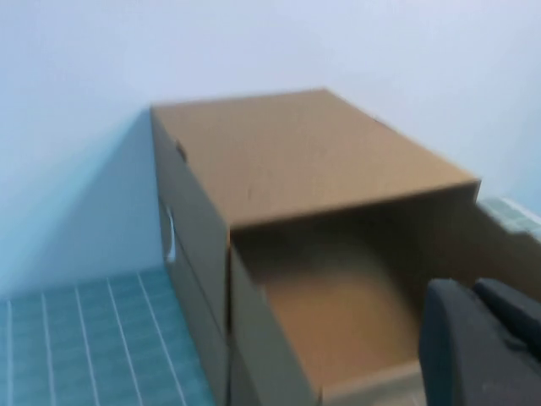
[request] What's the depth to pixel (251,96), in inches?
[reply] 29.0 in, roughly.
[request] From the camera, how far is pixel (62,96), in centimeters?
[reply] Maybe 63.6 cm.
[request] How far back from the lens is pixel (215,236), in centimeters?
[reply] That's 48.2 cm.
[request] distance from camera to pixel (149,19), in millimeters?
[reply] It's 626 mm away.
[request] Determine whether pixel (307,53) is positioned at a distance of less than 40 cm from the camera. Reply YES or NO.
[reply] NO
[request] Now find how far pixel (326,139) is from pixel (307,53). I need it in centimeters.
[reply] My estimate is 18.2 cm.
